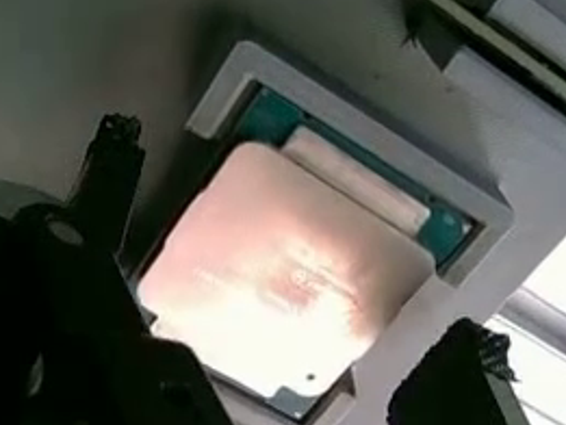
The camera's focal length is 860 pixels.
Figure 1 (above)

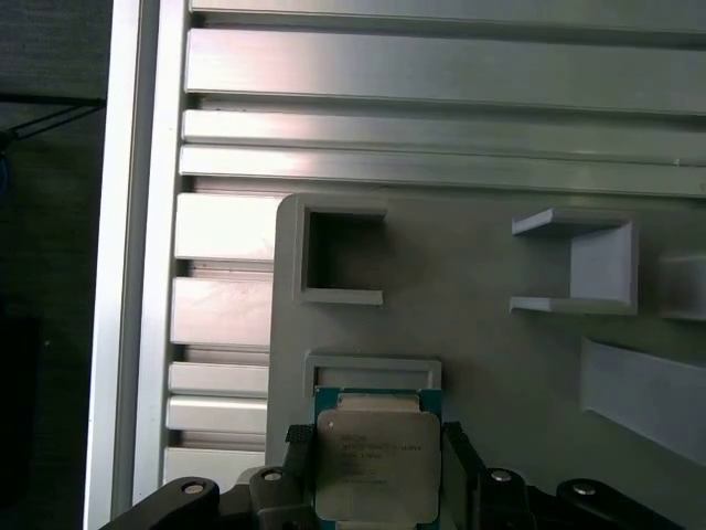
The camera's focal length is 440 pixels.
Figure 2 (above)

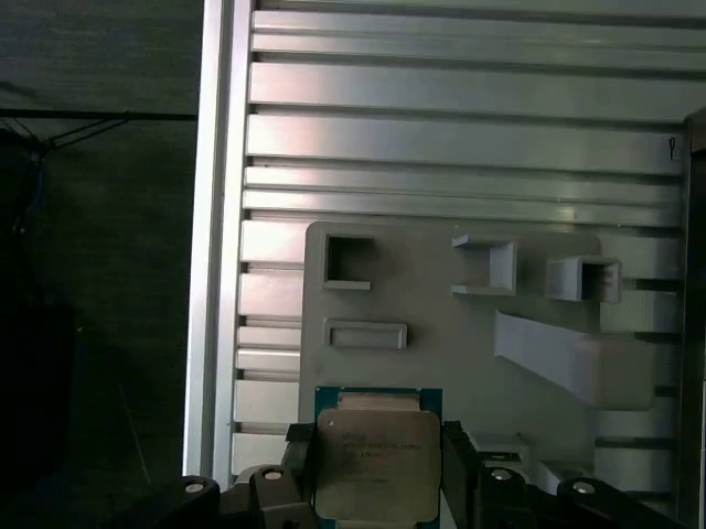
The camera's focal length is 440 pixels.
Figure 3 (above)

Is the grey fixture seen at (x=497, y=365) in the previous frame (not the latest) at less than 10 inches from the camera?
yes

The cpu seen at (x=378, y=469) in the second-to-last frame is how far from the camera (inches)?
5.8 inches

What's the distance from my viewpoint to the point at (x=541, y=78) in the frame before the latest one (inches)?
8.2 inches

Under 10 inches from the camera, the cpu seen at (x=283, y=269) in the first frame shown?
yes

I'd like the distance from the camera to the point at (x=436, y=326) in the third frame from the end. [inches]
7.0 inches

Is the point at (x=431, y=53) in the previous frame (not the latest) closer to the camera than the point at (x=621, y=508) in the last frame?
no

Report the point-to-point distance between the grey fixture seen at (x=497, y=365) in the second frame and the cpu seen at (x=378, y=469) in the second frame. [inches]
3.1 inches

